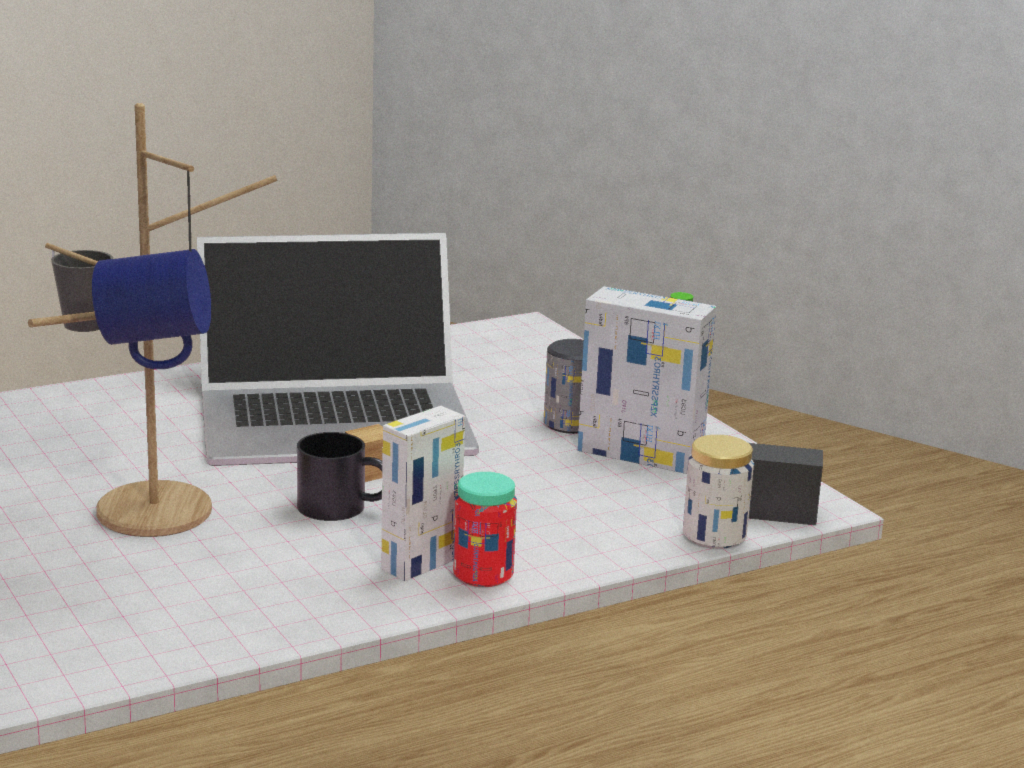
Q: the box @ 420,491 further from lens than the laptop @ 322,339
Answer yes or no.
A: No
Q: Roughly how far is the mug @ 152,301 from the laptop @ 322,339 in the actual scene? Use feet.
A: 2.0 feet
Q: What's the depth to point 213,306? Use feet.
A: 8.0 feet
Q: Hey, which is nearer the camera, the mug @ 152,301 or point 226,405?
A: The mug @ 152,301
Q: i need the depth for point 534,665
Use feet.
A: 11.9 feet
